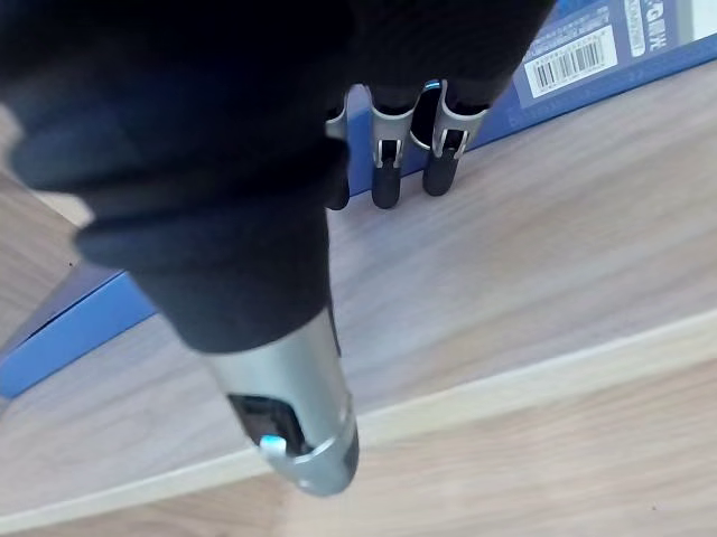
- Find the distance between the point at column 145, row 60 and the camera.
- 1.5 inches
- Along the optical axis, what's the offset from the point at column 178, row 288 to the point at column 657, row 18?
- 2.8 inches
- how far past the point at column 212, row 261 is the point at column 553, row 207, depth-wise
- 2.8 inches
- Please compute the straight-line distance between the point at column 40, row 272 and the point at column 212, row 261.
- 22.1 inches
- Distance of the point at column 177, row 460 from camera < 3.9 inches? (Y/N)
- N
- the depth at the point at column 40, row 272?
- 17.8 inches
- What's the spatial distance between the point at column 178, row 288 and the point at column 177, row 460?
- 5.1 inches
